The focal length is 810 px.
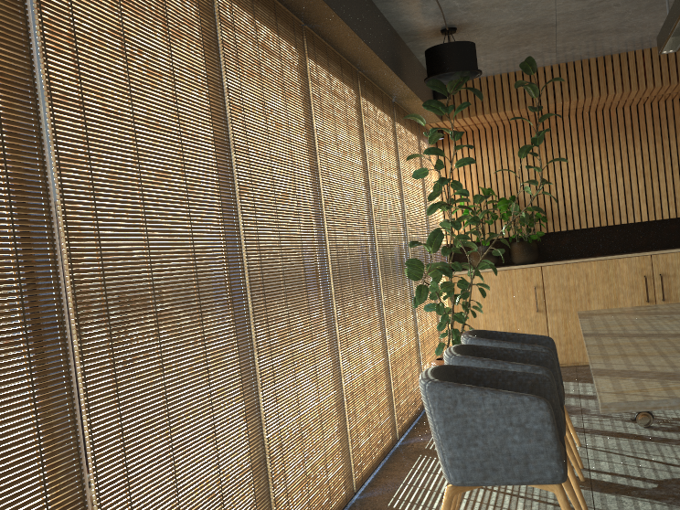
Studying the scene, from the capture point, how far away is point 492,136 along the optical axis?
35.5 ft

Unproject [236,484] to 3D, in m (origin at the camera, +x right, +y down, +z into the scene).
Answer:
(-0.44, 0.98, 3.42)

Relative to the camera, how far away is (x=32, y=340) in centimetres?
221

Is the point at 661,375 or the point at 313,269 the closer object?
the point at 661,375

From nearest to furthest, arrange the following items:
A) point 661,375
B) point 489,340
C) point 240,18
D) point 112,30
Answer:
point 112,30 → point 661,375 → point 240,18 → point 489,340

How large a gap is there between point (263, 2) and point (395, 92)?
3317 millimetres

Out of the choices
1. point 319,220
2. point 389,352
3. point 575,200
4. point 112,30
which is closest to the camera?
point 112,30

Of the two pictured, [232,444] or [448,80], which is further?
[448,80]

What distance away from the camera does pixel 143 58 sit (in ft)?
10.0

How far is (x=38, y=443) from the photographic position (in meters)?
2.18

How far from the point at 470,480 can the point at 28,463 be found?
7.39 ft

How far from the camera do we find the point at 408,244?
8011 millimetres

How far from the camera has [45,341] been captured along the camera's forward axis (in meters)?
2.27

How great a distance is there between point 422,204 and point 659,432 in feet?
12.7

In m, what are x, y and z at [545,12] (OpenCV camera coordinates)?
(1.77, -2.09, 7.18)

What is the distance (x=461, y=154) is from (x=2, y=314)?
29.8 ft

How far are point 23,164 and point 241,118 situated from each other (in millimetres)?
1820

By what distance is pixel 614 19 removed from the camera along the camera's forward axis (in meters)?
7.70

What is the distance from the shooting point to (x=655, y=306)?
6.35 m

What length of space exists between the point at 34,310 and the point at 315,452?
256 cm

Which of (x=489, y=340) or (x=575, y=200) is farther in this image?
(x=575, y=200)

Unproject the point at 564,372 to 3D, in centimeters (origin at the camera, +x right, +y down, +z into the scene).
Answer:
(259, 136, 941)

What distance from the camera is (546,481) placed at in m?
3.69
